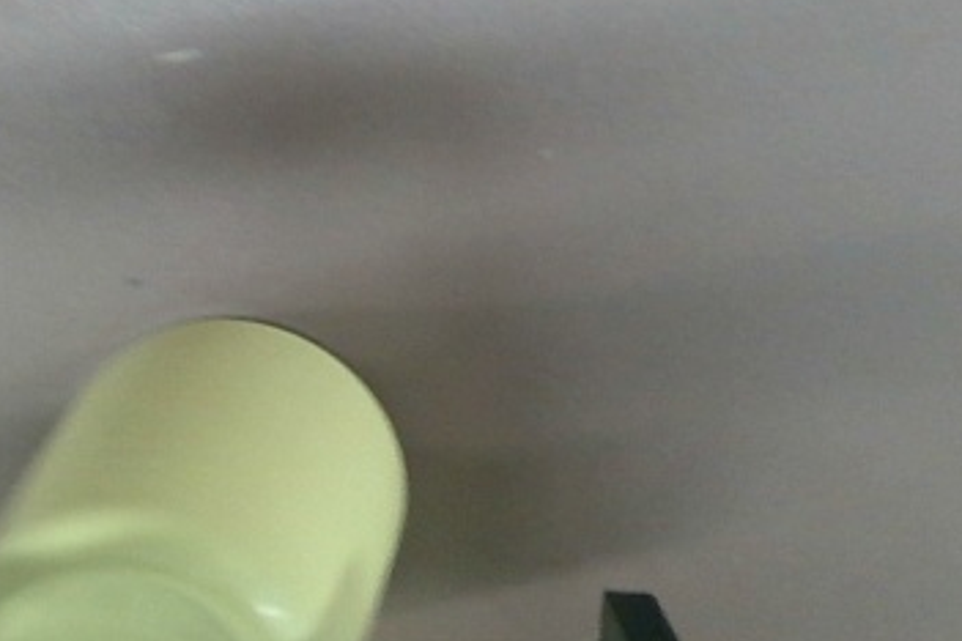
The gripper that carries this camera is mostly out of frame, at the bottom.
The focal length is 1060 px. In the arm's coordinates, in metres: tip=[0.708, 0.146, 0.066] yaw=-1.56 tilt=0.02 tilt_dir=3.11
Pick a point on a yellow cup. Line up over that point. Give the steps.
Yellow cup: at (182, 568)
Spot straight below the gripper: (298, 614)
Error right in the picture ≈ -0.015 m
Error up in the picture ≈ 0.016 m
Picture right, in the arm's axes = (cos(yaw), sin(yaw)) = (cos(-1.56), sin(-1.56)) = (0.011, -1.000)
Picture up, in the arm's axes = (-sin(yaw), cos(yaw)) = (1.000, 0.011)
Move = error right · picture right + error up · picture up = -0.015 · (0.011, -1.000) + 0.016 · (1.000, 0.011) = (0.016, 0.015) m
Target = tip + move = (0.708, 0.146) + (0.016, 0.015) = (0.724, 0.161) m
Length of the move = √(0.016² + 0.015²) = 0.022 m
Lined up before moving (within 0.02 m)? 0.022 ≥ 0.02, so no
